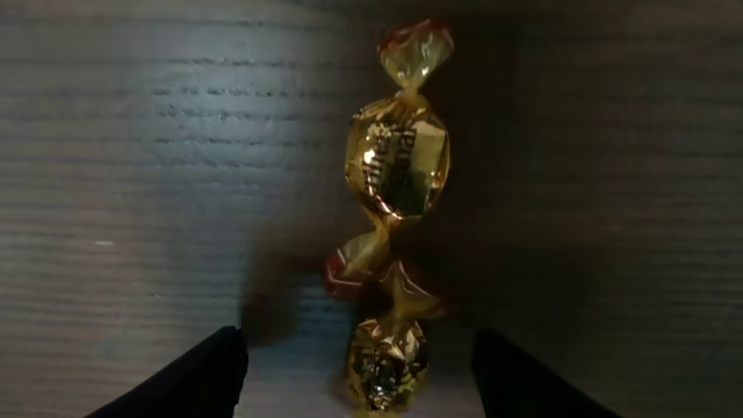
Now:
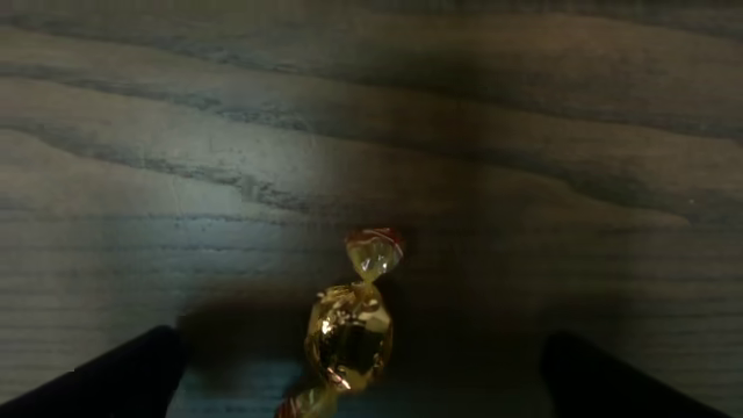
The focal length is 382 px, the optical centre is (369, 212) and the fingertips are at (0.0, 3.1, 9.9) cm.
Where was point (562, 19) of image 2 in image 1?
out of view
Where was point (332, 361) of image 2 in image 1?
[381, 186]
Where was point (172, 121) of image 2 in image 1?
out of view
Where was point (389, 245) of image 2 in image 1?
[434, 36]
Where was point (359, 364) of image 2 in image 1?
[413, 186]
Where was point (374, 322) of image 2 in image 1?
[426, 131]
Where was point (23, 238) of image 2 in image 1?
out of view
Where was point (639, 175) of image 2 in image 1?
out of view
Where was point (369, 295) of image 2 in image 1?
[415, 104]
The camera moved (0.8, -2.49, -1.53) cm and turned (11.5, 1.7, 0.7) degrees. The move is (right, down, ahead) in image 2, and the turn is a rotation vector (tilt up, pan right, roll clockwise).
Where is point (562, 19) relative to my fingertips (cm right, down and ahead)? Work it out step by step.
Same point in image 1: out of view, so can't triangulate
Depth ≈ 9.6 cm
Right of the camera = (x − centre x) × depth / focal length = (562 − 369) × 9.6 / 382 = 4.9 cm
Down from the camera = (y − centre y) × depth / focal length = (19 − 212) × 9.6 / 382 = -4.9 cm
Offset = (right, down, depth) − fingertips = (4.9, -4.9, 9.6) − (0.0, 3.1, 9.9) = (4.9, -8.0, -0.3) cm
Between the fingers? no
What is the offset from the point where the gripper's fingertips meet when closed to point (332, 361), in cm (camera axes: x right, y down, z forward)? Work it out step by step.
Same point in image 1: (381, 186)
Lens distortion: small
With the camera's turn undone = (381, 186) rotated by (-11.5, -1.7, -0.7) degrees = (370, 263)
Parallax in y = 263 − 361 = -98 px
Pixels from centre = 263 − 212 = 51 px
Depth = (focal length × move down − pixels from centre × move ahead) / parallax = (382 × (-2.49) − 51 × (-1.53)) / (-98) = (-951.18 − (-78.03)) / (-98) = -873.15 / (-98) = 8.9 cm
Right of the camera = (x − centre x) × depth / focal length = (332 − 369) × 8.9 / 382 = -0.9 cm
Down from the camera = (y − centre y) × depth / focal length = (361 − 212) × 8.9 / 382 = 3.5 cm
Offset = (right, down, depth) − fingertips = (-0.9, 3.5, 8.9) − (0.0, 3.1, 9.9) = (-0.9, 0.4, -1.0) cm
Between the fingers? yes
